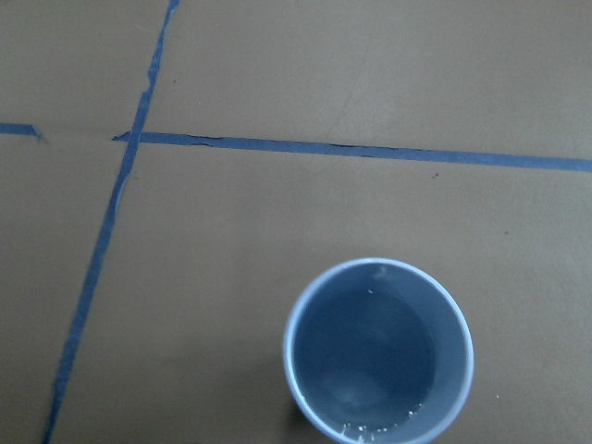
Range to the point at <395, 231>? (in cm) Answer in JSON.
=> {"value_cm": 31}
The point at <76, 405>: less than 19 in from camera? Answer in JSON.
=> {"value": true}
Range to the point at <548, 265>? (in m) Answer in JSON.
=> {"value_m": 0.29}
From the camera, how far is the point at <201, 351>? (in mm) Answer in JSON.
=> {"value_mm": 281}
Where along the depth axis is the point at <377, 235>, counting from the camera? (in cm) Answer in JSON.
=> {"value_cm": 31}
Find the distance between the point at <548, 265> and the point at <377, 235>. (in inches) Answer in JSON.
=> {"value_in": 5}
